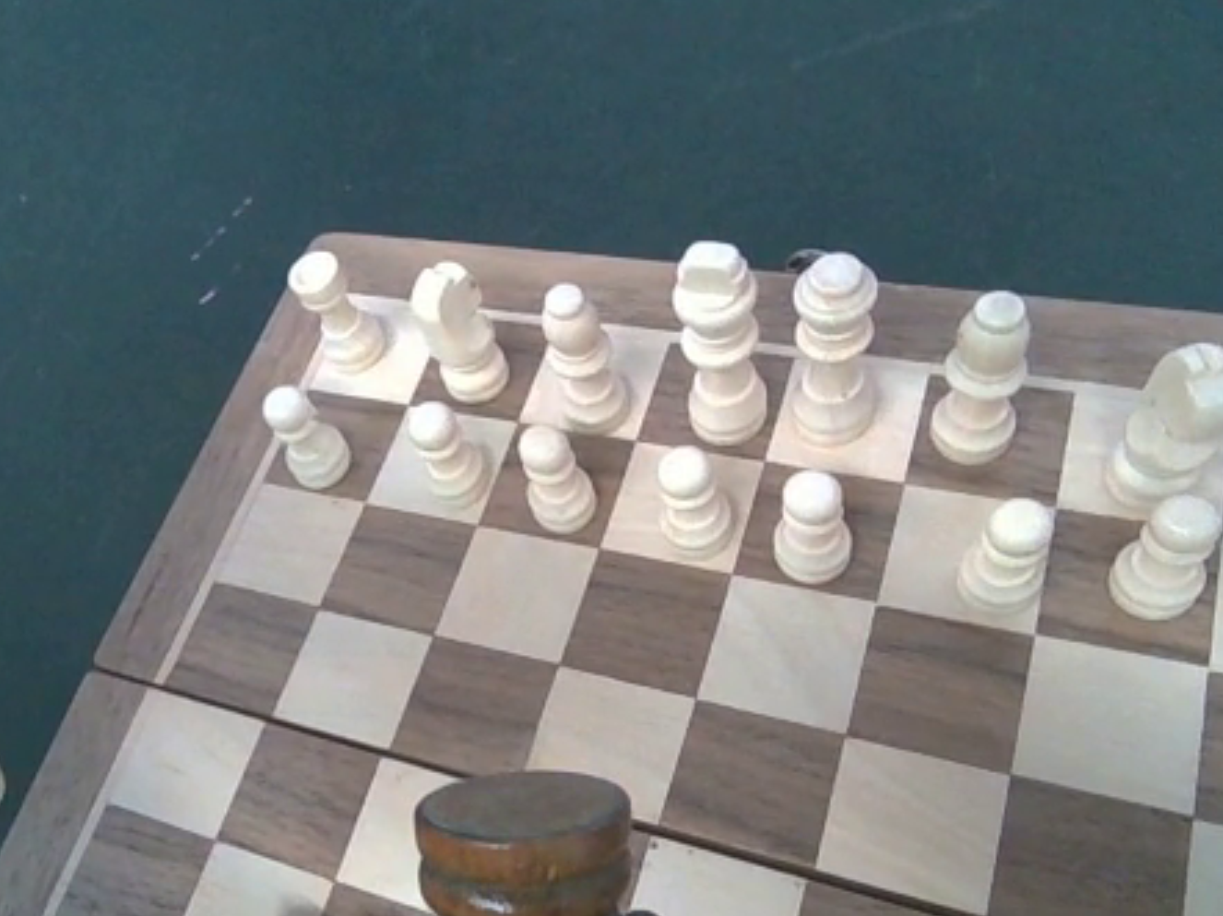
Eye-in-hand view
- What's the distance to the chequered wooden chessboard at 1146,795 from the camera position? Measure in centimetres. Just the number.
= 19.6
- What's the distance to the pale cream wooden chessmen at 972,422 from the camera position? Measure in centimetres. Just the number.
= 22.6
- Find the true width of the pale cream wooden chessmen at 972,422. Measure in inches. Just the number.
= 0.6
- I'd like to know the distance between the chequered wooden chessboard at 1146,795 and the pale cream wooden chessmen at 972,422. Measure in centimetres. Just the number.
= 8.1
